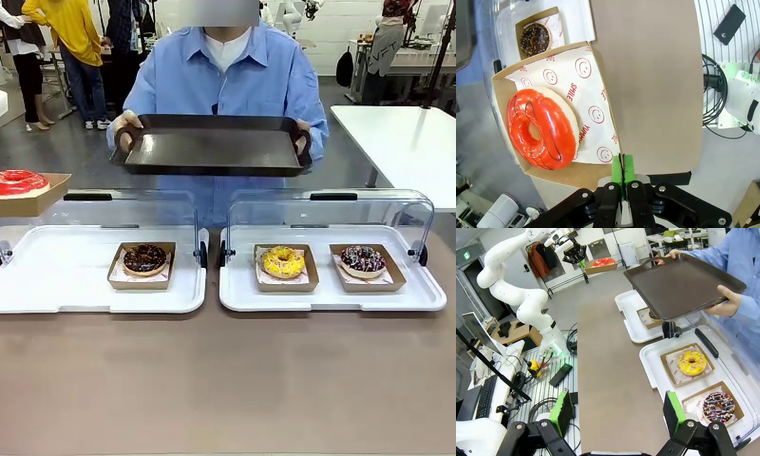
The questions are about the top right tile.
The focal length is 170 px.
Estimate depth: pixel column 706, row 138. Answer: about 1227 millimeters
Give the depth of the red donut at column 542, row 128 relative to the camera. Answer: about 145 millimeters
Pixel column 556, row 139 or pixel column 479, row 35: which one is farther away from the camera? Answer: pixel column 479, row 35
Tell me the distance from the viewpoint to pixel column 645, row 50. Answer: about 382 millimeters
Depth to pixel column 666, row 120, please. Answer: about 437 millimeters
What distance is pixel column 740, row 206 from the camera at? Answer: about 1433 millimeters
